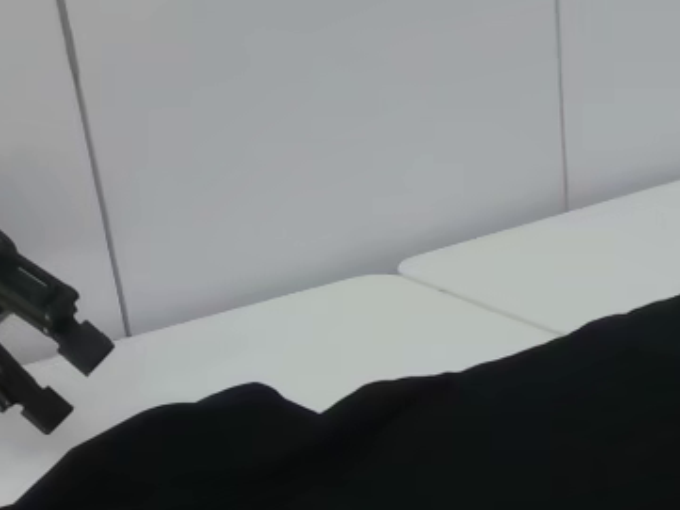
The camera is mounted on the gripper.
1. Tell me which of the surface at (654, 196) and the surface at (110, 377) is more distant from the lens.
The surface at (654, 196)
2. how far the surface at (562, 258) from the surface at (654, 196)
18.2 centimetres
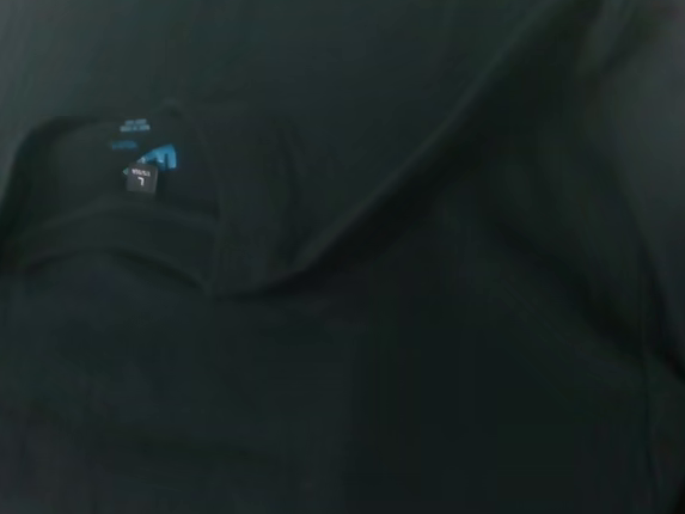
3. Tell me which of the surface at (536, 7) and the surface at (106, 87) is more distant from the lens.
The surface at (106, 87)
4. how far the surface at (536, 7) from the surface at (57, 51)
30.1 centimetres
